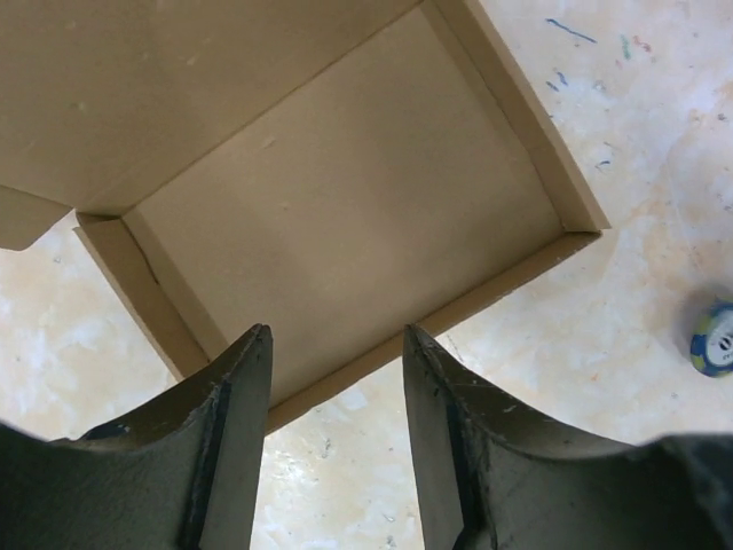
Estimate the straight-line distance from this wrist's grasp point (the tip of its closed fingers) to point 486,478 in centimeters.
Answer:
8.6

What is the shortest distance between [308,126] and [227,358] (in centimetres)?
15.7

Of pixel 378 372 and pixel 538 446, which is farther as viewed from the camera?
pixel 378 372

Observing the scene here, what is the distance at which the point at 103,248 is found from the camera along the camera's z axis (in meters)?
0.228

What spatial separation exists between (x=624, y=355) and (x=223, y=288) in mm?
204

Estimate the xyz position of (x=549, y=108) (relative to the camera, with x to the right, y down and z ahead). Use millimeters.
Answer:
(85, -78, 235)

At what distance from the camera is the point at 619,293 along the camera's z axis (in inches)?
9.70

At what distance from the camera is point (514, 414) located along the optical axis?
0.278 feet

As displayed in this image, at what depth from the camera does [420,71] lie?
0.770 feet

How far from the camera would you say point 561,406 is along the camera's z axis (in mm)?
256

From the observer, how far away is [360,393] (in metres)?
0.260

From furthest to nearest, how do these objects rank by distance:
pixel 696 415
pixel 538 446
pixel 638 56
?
1. pixel 696 415
2. pixel 638 56
3. pixel 538 446

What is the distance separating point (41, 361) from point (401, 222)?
21.4 centimetres

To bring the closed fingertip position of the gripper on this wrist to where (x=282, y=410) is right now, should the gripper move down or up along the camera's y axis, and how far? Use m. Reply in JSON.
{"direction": "down", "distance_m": 0.051}

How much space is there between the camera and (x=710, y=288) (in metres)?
0.244

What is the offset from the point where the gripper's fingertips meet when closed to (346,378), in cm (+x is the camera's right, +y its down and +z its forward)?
(-0.1, 3.2, 9.6)

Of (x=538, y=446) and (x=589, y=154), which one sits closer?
(x=538, y=446)

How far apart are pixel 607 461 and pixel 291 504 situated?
0.262 m

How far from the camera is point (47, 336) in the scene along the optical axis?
264 mm

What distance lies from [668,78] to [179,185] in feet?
0.779

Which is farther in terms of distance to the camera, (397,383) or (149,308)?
(397,383)

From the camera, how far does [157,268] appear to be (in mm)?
254

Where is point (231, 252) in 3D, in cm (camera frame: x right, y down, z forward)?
(-7.0, -1.1, 25.1)

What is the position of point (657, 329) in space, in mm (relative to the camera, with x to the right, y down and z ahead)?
(141, 26, 248)

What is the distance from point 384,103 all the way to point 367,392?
14.5cm

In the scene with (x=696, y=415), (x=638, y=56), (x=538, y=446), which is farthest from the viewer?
(x=696, y=415)

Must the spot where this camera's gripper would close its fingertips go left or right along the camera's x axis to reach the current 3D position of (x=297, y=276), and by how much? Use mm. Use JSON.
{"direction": "left", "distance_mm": 27}
